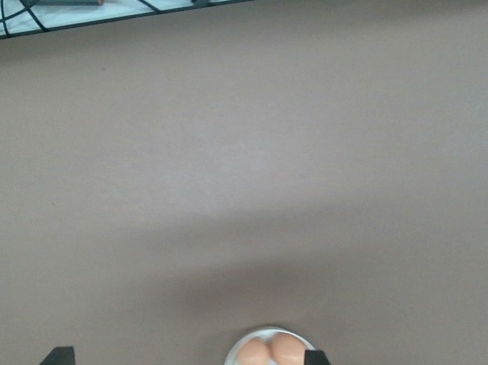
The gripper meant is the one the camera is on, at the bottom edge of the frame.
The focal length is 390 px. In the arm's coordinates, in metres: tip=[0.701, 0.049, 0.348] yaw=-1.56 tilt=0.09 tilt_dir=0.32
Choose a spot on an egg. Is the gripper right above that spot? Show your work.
Egg: at (253, 357)
Going straight down, the gripper lands at: (215, 253)
Gap right in the picture ≈ 0.045 m
Gap up in the picture ≈ -0.122 m
Picture right, in the arm's axes = (cos(yaw), sin(yaw)) = (cos(-1.56), sin(-1.56)) = (0.011, -1.000)
Picture up, in the arm's axes = (-sin(yaw), cos(yaw)) = (1.000, 0.011)
Move = gap right * picture right + gap up * picture up = 0.045 * (0.011, -1.000) + (-0.122) * (1.000, 0.011) = (-0.122, -0.046) m
Goal = tip + move = (0.701, 0.049) + (-0.122, -0.046) = (0.579, 0.003) m
Length of the move = sqrt((-0.122)^2 + (-0.046)^2) = 0.130 m
Lined up (within 0.02 m)? 0.130 >= 0.02, so no
